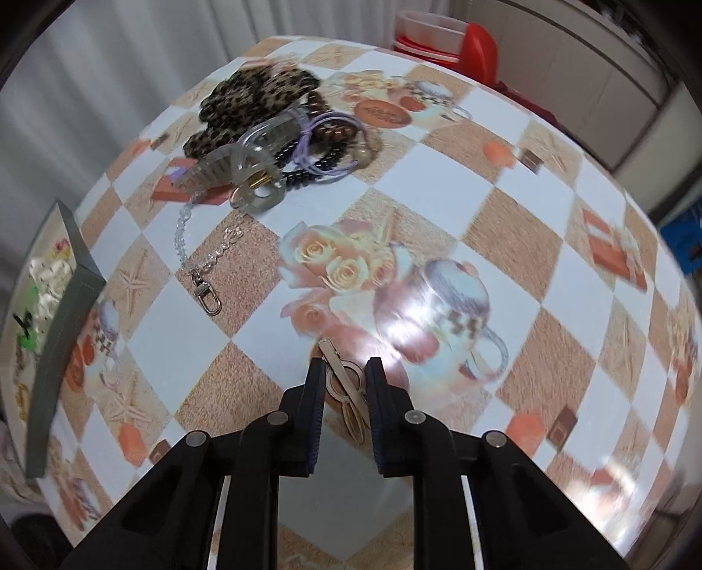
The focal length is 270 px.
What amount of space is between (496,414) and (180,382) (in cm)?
18.2

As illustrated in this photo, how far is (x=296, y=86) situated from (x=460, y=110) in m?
0.148

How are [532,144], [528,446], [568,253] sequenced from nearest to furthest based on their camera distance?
[528,446] → [568,253] → [532,144]

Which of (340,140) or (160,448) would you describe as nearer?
(160,448)

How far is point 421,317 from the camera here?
0.455 feet

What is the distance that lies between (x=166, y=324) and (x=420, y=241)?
6.56 inches

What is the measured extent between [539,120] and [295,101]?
0.241 m

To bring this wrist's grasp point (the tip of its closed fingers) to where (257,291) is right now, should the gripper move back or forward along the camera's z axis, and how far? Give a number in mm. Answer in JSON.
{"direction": "forward", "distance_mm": 20}

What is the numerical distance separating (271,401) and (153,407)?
0.281ft

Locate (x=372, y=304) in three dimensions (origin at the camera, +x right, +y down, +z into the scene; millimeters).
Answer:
(15, 3, 142)

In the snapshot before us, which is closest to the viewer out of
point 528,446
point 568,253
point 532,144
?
point 528,446

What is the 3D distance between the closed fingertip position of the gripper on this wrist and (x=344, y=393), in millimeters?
10

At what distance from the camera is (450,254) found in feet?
0.485

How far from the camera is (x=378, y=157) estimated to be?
0.173 meters

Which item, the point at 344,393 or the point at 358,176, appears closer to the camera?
the point at 344,393

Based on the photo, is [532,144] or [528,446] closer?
[528,446]

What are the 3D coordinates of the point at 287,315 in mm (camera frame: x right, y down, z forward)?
(-30, 8, 144)

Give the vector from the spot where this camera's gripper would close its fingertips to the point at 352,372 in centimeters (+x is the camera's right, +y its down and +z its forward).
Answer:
(0.4, 0.0, 0.3)

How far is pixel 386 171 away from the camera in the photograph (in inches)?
6.65

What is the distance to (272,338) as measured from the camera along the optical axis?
141 millimetres

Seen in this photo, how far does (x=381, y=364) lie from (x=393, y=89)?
0.819 ft

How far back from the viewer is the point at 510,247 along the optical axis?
0.482ft

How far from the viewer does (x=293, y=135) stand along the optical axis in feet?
0.528

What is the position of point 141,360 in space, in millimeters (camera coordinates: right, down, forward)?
(-136, 41, 141)

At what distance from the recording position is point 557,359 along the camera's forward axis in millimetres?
124

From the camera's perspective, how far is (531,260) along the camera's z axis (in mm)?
143

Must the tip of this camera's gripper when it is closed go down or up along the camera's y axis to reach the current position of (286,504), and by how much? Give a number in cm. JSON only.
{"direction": "down", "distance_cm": 7.4}
